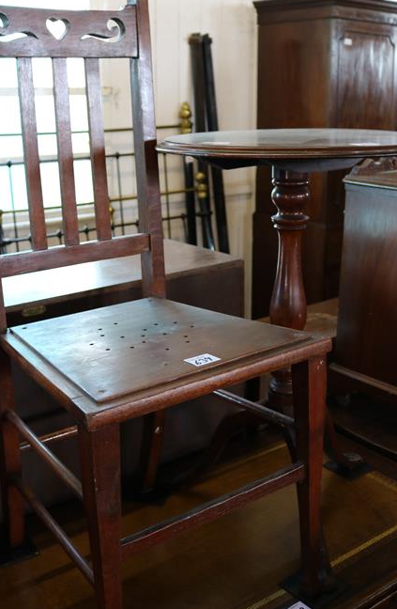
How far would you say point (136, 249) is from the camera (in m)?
1.54

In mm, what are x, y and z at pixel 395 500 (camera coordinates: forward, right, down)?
(1654, 460, 457)

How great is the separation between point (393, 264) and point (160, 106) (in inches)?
67.7

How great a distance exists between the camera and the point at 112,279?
5.53 ft

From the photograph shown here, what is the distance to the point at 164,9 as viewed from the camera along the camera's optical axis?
3.17 metres

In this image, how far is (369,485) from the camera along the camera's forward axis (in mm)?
1718

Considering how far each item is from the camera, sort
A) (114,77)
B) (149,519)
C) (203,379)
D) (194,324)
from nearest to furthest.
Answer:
1. (203,379)
2. (194,324)
3. (149,519)
4. (114,77)

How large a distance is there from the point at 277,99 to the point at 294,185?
1994 millimetres

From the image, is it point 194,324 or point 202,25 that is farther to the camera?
point 202,25

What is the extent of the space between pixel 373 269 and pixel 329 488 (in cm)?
62

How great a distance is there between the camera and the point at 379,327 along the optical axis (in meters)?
1.98

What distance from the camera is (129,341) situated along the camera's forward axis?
125cm

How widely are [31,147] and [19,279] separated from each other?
454mm

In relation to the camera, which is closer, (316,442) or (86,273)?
(316,442)

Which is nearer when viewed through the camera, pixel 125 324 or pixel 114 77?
pixel 125 324

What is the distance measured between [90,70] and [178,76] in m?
1.94

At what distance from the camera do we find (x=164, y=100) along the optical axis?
328 centimetres

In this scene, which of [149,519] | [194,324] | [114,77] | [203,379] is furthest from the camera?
[114,77]

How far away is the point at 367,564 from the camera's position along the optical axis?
4.67ft

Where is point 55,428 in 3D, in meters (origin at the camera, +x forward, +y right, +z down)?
(1.59, -0.32, 0.28)

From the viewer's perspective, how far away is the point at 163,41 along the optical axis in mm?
3210

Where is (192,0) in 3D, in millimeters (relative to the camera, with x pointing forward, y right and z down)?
(3255, -26, -1360)

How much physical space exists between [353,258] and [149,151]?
78cm
